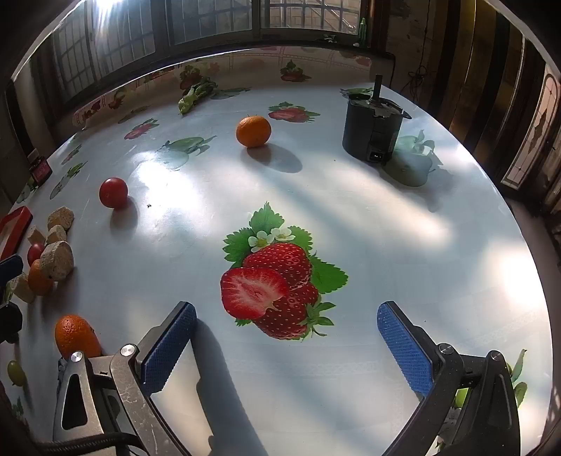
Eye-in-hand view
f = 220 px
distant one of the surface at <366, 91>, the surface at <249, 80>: The surface at <249, 80>.
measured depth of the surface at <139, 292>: 11.8 cm.
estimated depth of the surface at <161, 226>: 15.0 cm.
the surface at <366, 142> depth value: 18.6 cm.
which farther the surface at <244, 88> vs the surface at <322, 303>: The surface at <244, 88>.
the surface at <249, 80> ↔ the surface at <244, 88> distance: 6.7 cm.
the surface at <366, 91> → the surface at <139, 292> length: 49.6 cm.
